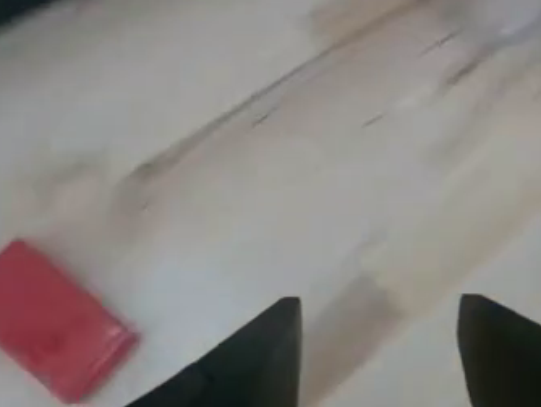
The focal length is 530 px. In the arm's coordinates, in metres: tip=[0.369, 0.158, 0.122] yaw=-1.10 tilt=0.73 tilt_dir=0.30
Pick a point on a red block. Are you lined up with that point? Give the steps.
Red block: pixel (20, 300)
Spot straight below the gripper: (318, 376)
Error right in the image ≈ -0.122 m
Error up in the image ≈ 0.025 m
Image right, in the arm's axes = (cos(yaw), sin(yaw)) = (cos(-1.10), sin(-1.10)) = (0.454, -0.891)
Image up, in the arm's axes = (-sin(yaw), cos(yaw)) = (0.891, 0.454)
Move = error right × image right + error up × image up = -0.122 × (0.454, -0.891) + 0.025 × (0.891, 0.454) = (-0.033, 0.120) m
Goal = tip + move = (0.369, 0.158) + (-0.033, 0.120) = (0.336, 0.278) m
Length of the move = √((-0.033)² + 0.120²) = 0.124 m
Lined up (within 0.02 m)? 0.124 ≥ 0.02, so no
